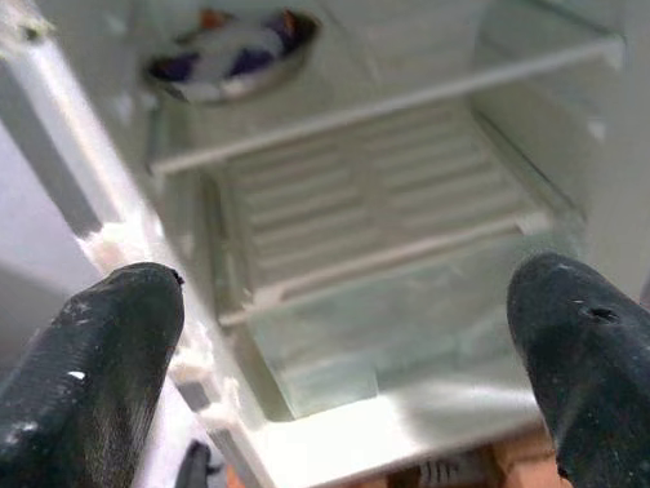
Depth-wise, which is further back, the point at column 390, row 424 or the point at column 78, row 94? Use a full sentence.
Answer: Of the point at column 390, row 424 and the point at column 78, row 94, the one with the larger depth is the point at column 390, row 424.
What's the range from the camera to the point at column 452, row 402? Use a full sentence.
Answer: The camera sees the point at column 452, row 402 at a depth of 27.3 inches.
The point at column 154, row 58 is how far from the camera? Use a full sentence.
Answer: The distance from the camera to the point at column 154, row 58 is 19.6 inches.
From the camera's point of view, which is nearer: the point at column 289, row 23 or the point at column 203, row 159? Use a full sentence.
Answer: Weighing the point at column 289, row 23 against the point at column 203, row 159 for camera distance, the nearer is the point at column 203, row 159.
